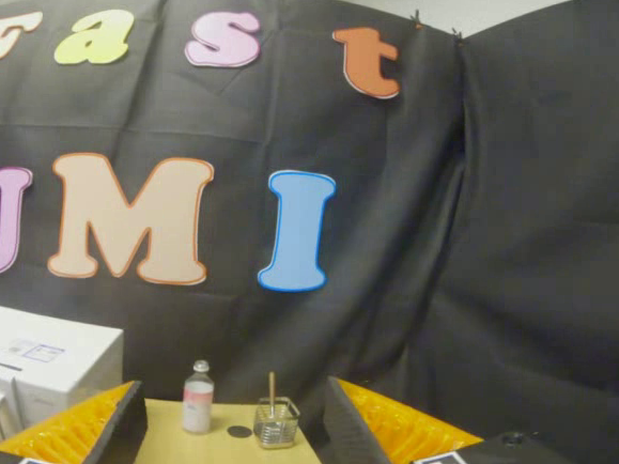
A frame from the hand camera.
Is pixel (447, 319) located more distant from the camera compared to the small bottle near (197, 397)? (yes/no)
Yes

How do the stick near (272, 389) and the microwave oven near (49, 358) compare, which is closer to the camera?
The microwave oven.

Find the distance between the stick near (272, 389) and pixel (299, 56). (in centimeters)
They're about 92.8 centimeters apart.

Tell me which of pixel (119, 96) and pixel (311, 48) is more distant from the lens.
Pixel (311, 48) is deeper.

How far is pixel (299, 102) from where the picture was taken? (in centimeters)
Approximately 79.2 centimeters.

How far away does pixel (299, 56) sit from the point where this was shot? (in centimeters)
I'd say 79.8 centimeters.

